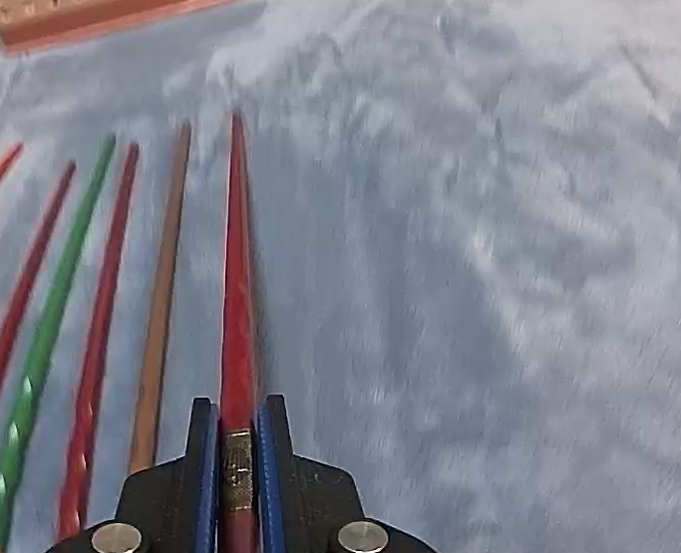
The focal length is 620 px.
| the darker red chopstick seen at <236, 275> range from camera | 21cm. |
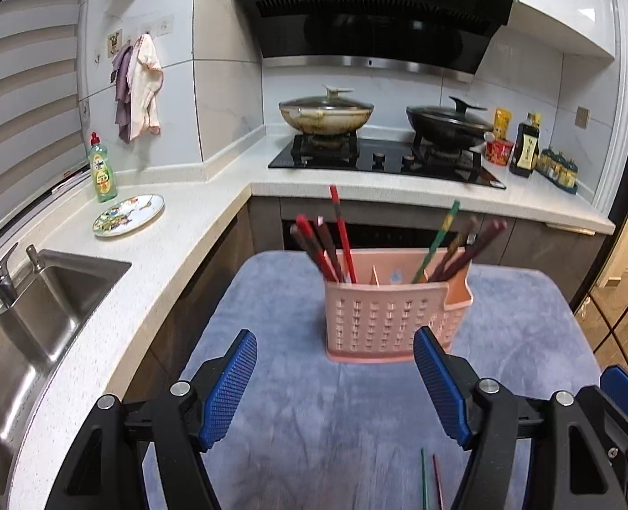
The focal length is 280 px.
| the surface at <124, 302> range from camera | 36cm. |
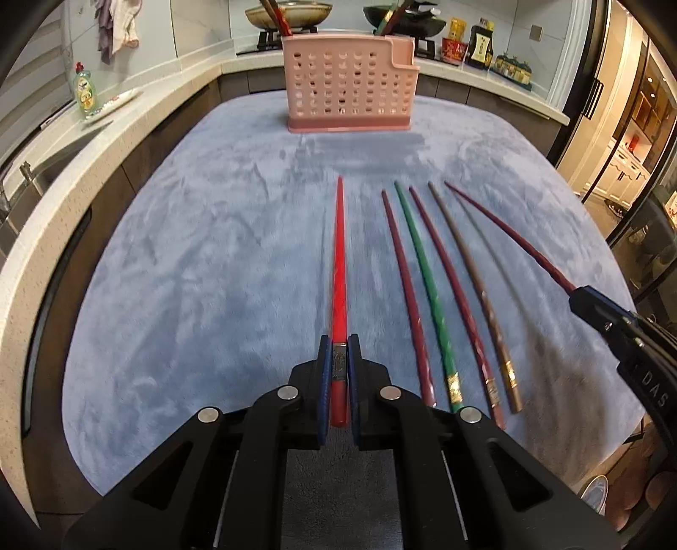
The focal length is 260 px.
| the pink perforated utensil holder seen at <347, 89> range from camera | 28cm. |
